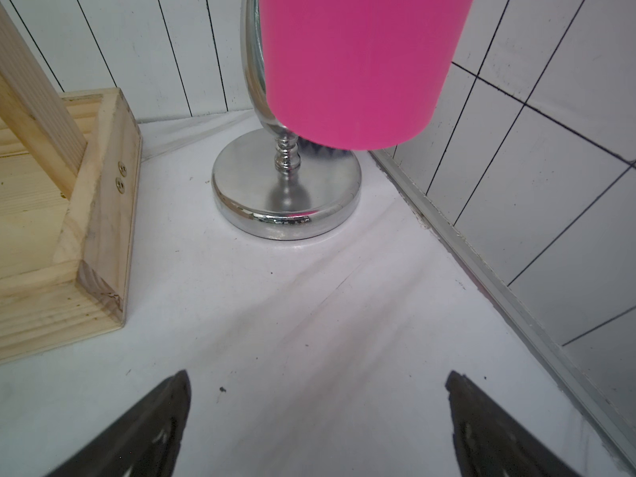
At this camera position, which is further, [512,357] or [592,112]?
[592,112]

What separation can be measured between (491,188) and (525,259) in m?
0.076

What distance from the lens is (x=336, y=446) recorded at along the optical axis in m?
0.143

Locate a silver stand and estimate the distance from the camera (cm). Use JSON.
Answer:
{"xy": [286, 198], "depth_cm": 23.4}

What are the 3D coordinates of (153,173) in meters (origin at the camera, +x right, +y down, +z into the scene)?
(-0.173, -0.064, 0.278)

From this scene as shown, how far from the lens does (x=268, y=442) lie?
0.142 meters

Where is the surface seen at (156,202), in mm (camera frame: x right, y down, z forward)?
(-154, -32, 252)

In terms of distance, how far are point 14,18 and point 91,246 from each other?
0.999 feet

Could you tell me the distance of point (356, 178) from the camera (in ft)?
0.849

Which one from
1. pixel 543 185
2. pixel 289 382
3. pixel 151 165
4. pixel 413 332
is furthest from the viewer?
pixel 151 165

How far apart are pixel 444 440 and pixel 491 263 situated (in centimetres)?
21.0

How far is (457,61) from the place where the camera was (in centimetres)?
30.7

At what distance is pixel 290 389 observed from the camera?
0.520ft

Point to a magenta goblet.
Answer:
(358, 74)

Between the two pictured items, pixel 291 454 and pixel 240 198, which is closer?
pixel 291 454

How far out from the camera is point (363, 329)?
0.605 feet

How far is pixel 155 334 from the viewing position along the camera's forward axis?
6.88 inches

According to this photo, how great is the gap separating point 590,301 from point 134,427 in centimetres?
30.8

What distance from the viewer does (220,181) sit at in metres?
0.242
